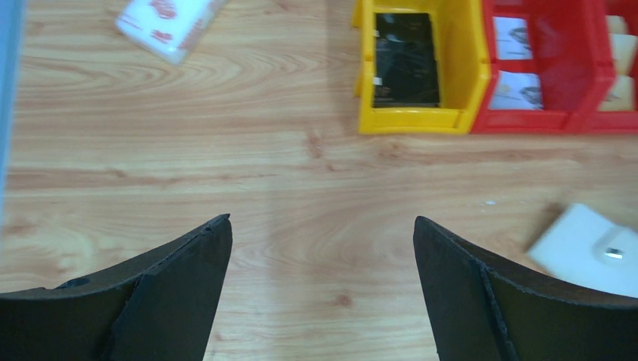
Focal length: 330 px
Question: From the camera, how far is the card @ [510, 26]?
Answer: About 40.2 cm.

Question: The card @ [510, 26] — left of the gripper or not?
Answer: No.

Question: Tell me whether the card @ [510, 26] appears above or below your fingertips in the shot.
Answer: Above.

